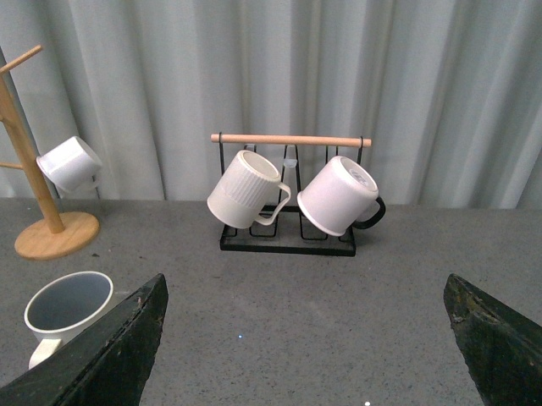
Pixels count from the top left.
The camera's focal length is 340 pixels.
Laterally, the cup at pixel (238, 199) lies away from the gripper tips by 2.3 in left.
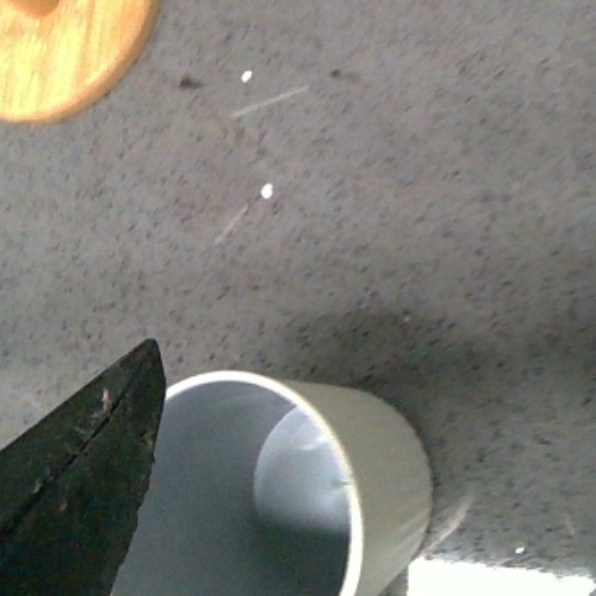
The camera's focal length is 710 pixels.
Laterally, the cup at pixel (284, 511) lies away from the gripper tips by 1.8 in left.
